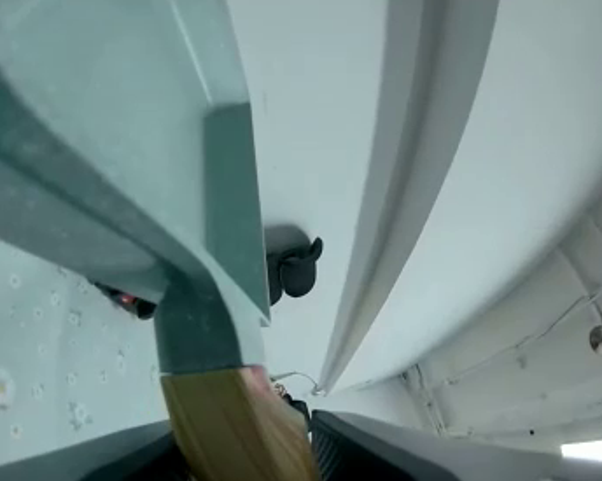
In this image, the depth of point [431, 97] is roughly 66 cm.
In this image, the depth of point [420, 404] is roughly 397 cm.
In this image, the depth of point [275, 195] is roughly 78 cm.
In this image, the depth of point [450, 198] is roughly 79 cm.
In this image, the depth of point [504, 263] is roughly 150 cm.
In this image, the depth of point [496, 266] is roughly 148 cm.
